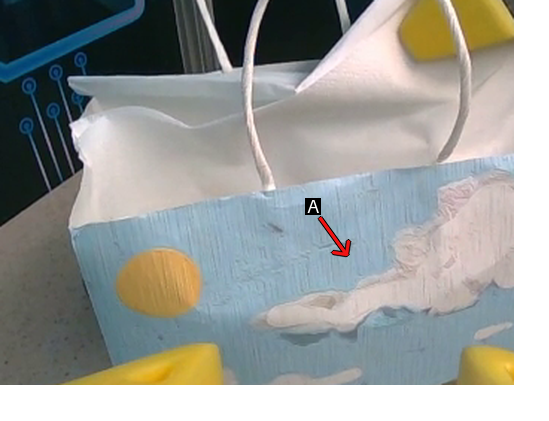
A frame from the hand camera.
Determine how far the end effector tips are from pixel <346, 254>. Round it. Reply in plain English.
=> About 13 cm straight-line.
